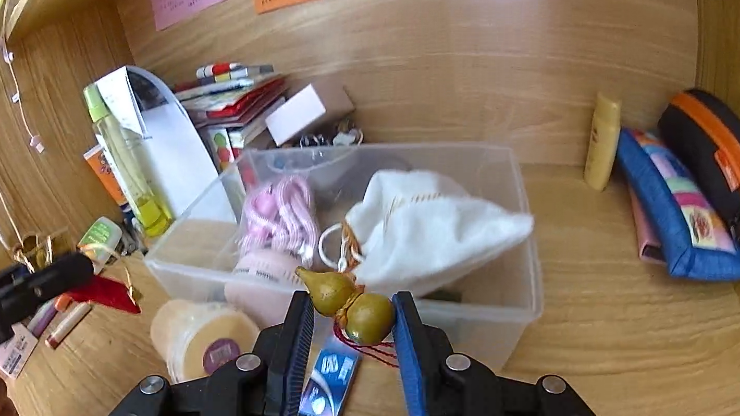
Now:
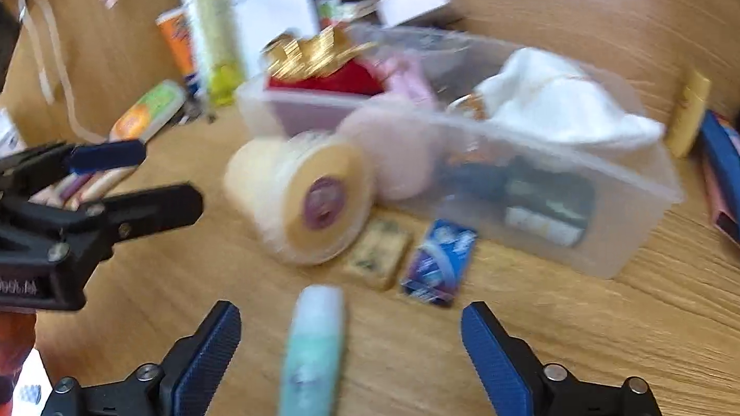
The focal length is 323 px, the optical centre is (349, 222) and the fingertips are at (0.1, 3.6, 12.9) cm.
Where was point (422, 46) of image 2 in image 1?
[309, 161]
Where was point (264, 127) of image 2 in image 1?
[174, 288]
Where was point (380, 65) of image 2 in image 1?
[270, 196]
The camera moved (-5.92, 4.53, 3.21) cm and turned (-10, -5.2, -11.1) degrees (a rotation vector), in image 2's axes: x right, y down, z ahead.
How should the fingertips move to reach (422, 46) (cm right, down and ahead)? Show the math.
In image 1: (309, 161)
Lens distortion: too large to triangulate
Depth: about 24.7 cm
Right of the camera: about 6.4 cm
Down from the camera: about -15.4 cm
From the fingertips = (right, down, depth) - fingertips = (6.4, -15.4, 24.7) - (0.1, 3.6, 12.9) = (6.3, -19.0, 11.8) cm
Would closing now pinch that exact spot? no
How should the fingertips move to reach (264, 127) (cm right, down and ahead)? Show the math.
In image 1: (174, 288)
Lens distortion: too large to triangulate
Depth: about 19.2 cm
Right of the camera: about -5.3 cm
Down from the camera: about -5.9 cm
From the fingertips = (right, down, depth) - fingertips = (-5.3, -5.9, 19.2) - (0.1, 3.6, 12.9) = (-5.4, -9.5, 6.3) cm
Would closing now pinch that exact spot? no
